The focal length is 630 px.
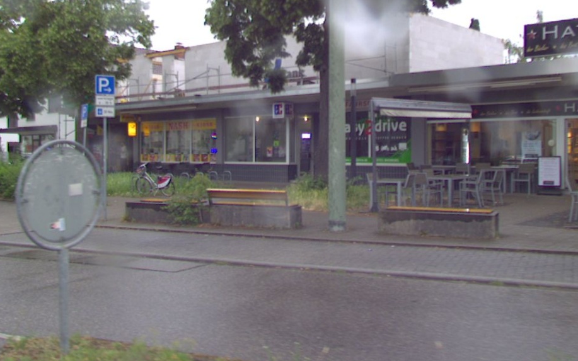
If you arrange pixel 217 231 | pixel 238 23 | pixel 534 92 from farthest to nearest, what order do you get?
pixel 534 92 > pixel 238 23 > pixel 217 231

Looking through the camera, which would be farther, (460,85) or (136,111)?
(136,111)

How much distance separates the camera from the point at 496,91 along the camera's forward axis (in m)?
20.6

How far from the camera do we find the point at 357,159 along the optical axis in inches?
1139

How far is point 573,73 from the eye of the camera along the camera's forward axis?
59.0 ft

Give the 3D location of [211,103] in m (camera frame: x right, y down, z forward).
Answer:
(-3.41, -3.31, 27.36)

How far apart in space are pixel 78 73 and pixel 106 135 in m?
12.6

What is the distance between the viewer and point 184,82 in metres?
34.7

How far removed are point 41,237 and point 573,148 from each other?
53.1ft

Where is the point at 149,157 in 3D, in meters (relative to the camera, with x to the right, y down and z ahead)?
(-7.37, -1.21, 32.90)

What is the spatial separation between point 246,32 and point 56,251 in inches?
315

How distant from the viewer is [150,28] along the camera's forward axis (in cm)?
2453

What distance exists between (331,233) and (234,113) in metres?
17.7

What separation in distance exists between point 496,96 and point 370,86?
13.8ft

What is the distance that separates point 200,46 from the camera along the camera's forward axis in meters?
29.4

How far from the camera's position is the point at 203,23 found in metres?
17.6

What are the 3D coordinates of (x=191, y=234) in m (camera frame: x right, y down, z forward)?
(-1.87, 0.99, 12.07)

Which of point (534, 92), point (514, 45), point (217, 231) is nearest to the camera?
point (217, 231)

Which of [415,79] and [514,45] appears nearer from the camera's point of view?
[415,79]

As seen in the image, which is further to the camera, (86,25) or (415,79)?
(86,25)

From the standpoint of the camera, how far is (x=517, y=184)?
66.5ft

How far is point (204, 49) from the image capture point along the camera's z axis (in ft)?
95.7

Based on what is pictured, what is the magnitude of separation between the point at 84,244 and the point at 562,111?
49.1 ft
